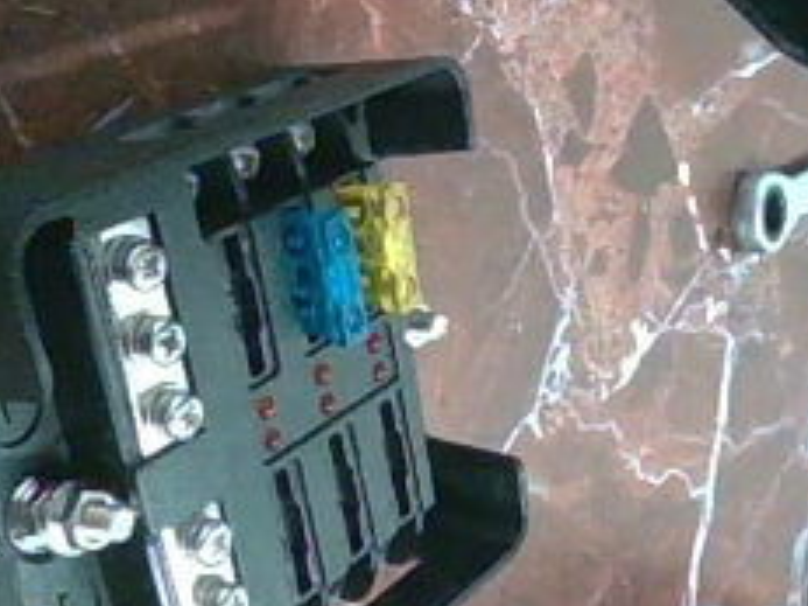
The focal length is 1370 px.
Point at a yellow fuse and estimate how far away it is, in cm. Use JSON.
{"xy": [383, 204], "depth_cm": 19.5}
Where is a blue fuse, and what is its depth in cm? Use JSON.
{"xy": [320, 232], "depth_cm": 18.6}
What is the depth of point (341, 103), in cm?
18.7
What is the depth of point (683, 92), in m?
0.33
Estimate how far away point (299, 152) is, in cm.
20.1
